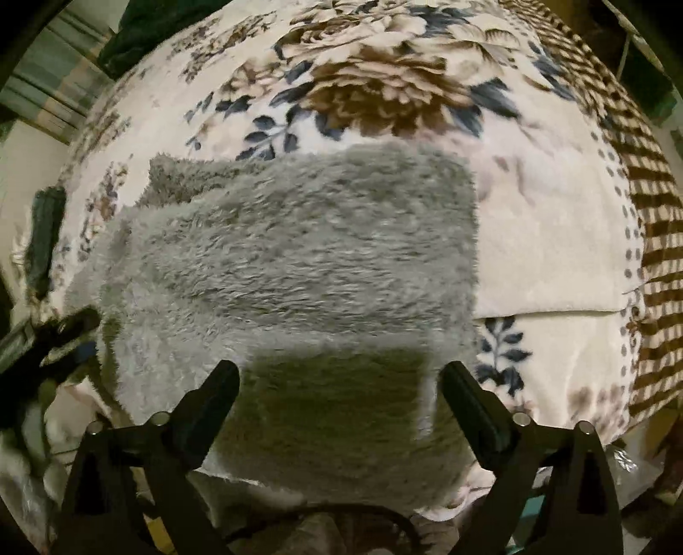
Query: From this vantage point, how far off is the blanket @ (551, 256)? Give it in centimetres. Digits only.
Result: 14
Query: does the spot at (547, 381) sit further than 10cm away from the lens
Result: yes
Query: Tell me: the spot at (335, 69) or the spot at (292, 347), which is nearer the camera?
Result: spot at (292, 347)
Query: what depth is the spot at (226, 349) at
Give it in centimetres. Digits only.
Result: 14
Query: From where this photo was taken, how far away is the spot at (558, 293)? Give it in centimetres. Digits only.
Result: 14
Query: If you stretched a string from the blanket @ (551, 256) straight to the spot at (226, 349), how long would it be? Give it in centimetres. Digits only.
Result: 22
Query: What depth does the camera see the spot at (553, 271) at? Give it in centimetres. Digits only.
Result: 14
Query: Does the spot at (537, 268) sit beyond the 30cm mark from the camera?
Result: no
